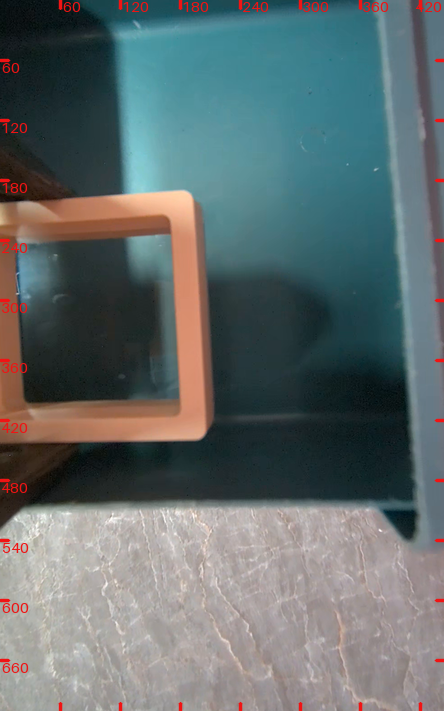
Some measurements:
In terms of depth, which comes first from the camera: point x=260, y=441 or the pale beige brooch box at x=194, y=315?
pale beige brooch box at x=194, y=315
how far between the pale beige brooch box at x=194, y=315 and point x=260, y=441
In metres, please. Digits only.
0.055
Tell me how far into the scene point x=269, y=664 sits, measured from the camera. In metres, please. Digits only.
0.308
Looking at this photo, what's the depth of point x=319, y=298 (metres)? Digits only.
0.125
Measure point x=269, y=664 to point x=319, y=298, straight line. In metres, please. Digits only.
0.352
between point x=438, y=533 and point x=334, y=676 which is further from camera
point x=334, y=676
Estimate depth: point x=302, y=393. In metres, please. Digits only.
0.129
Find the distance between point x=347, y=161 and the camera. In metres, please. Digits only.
0.118
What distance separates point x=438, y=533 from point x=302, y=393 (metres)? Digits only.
0.071
